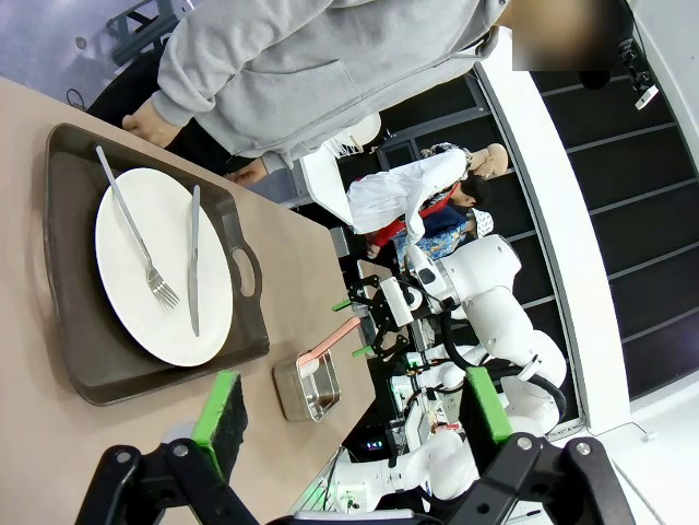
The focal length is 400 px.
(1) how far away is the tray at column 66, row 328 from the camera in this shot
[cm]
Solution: 30.2 cm.
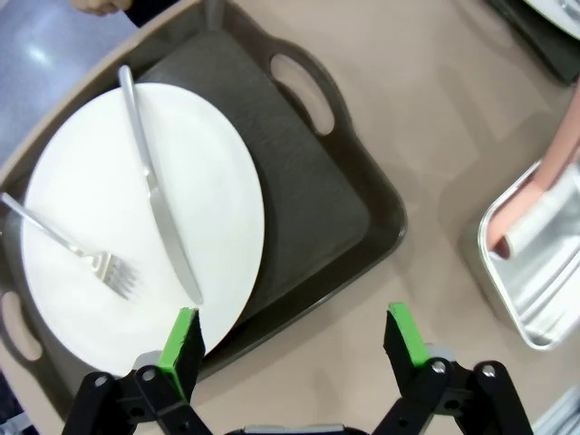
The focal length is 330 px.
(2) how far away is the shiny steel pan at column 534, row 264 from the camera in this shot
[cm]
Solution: 24.1 cm.
